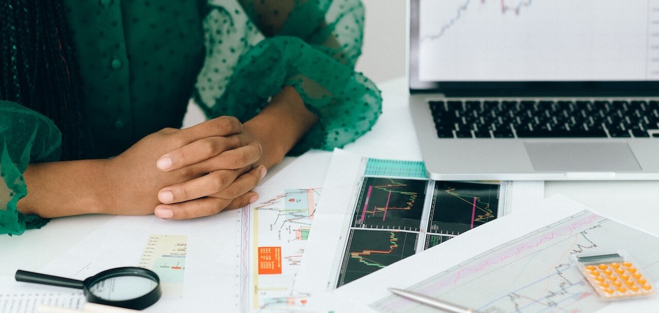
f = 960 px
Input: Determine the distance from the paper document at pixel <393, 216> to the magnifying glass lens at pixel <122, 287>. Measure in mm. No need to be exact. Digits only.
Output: 259
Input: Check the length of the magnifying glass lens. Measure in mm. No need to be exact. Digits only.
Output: 56
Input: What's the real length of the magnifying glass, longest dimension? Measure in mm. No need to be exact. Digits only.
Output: 120
